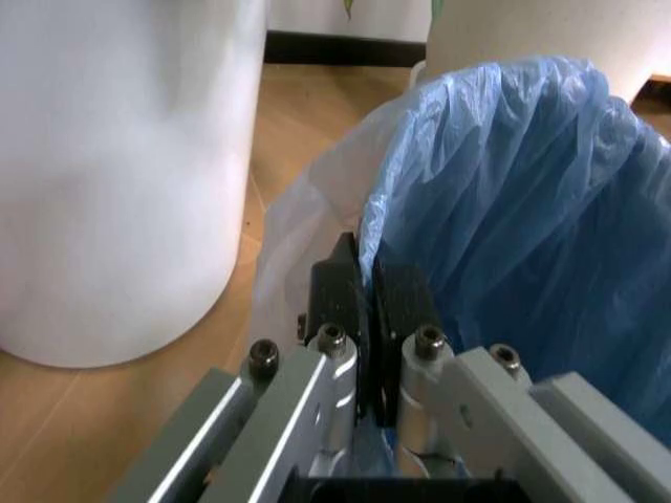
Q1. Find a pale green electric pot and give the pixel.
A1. I'd need a view that shows the pale green electric pot, and this one doesn't.

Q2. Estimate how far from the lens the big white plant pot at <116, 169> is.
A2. 25.3 cm

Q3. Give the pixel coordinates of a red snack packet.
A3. I'd need a view that shows the red snack packet, and this one doesn't.

